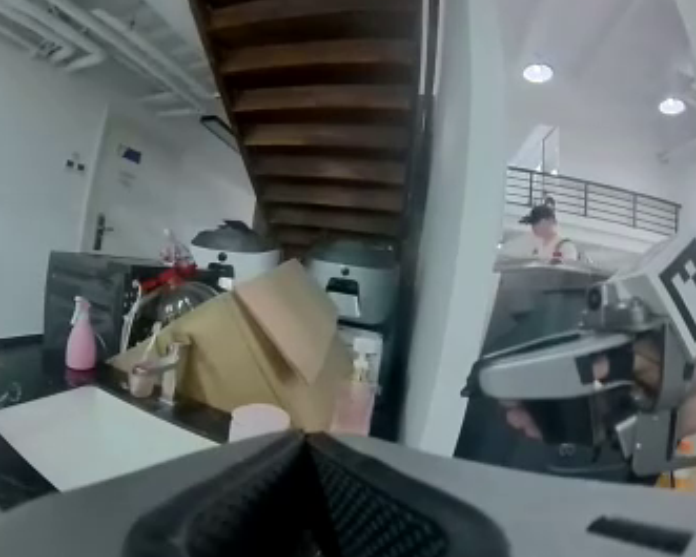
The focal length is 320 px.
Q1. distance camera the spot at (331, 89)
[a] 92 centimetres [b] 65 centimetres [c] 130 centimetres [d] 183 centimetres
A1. d

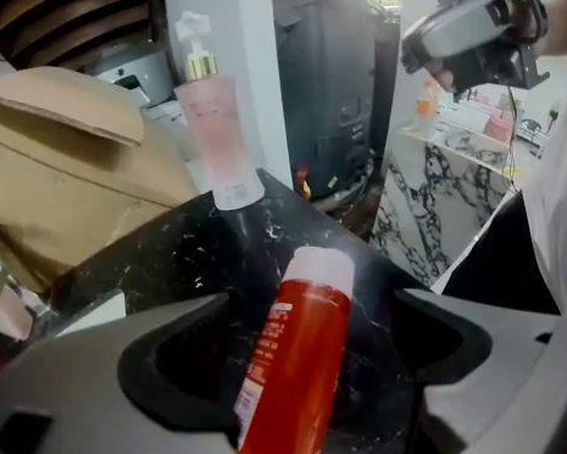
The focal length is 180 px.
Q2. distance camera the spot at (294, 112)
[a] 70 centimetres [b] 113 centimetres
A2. a

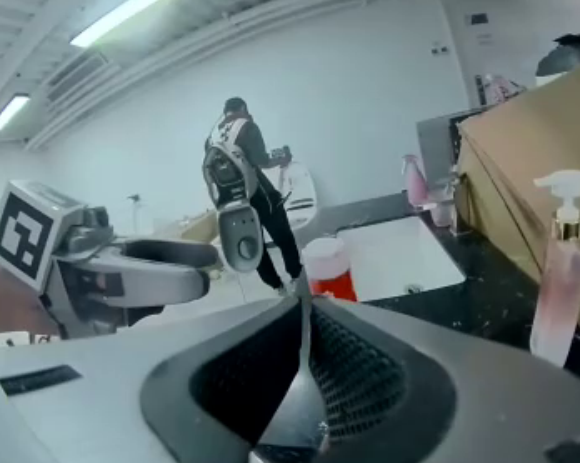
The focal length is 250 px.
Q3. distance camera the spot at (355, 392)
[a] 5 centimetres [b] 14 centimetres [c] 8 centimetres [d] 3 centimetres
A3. c

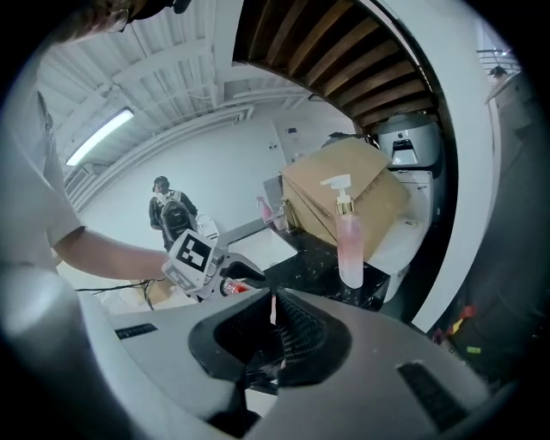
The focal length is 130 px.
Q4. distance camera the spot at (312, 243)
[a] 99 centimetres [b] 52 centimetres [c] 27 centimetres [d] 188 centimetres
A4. b

